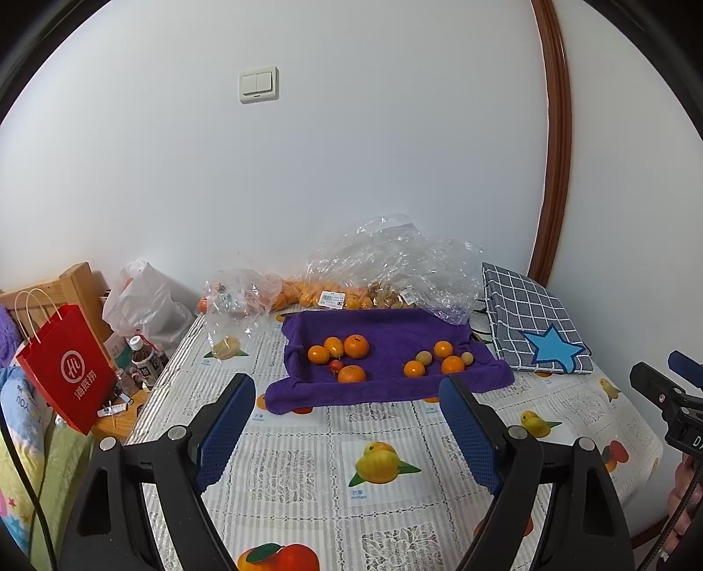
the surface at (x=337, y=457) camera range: 29.3 cm
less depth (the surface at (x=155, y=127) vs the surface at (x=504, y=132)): The surface at (x=155, y=127)
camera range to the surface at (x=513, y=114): 48.8 cm
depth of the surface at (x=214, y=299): 50.4 cm
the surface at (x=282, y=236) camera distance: 64.0 cm
